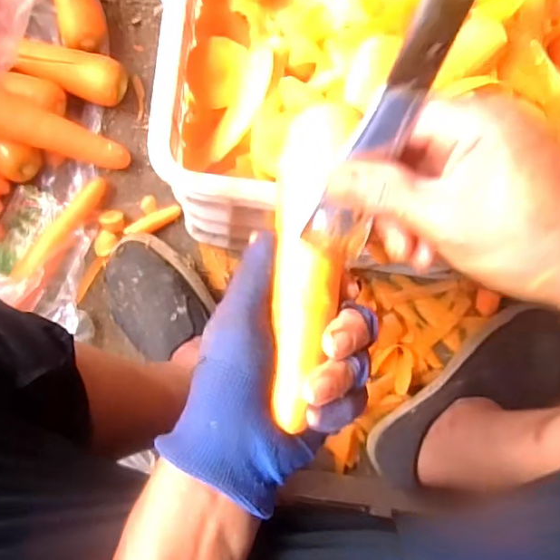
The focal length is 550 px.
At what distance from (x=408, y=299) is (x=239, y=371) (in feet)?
1.36

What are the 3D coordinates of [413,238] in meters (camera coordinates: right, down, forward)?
(0.067, -0.021, 0.301)

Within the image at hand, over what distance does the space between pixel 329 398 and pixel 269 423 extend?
3.6 centimetres

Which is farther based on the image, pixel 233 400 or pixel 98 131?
pixel 98 131

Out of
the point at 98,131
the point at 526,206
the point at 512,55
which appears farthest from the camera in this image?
the point at 98,131

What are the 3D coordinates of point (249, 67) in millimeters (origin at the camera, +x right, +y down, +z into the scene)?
(-24, -158, 411)

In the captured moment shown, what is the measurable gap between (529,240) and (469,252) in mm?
25

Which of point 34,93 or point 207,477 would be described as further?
point 34,93

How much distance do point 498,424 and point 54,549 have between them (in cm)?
40.2

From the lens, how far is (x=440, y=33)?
25.0cm

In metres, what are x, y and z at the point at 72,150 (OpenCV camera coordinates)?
(-0.239, -0.148, 0.604)

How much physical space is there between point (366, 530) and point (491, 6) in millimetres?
356

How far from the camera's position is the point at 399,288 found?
0.68m

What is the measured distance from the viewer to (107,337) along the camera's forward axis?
642mm

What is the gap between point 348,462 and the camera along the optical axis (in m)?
0.65

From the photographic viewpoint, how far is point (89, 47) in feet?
2.03

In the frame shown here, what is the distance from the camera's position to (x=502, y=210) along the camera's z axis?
0.870 ft

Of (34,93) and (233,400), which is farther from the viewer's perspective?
(34,93)

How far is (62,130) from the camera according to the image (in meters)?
0.59

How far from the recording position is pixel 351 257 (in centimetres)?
32.7

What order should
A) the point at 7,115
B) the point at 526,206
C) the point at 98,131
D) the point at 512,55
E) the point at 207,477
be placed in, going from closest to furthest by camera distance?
the point at 526,206 < the point at 207,477 < the point at 512,55 < the point at 7,115 < the point at 98,131

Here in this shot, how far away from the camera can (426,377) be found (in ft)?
2.22

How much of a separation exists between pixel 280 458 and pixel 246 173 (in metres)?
0.21
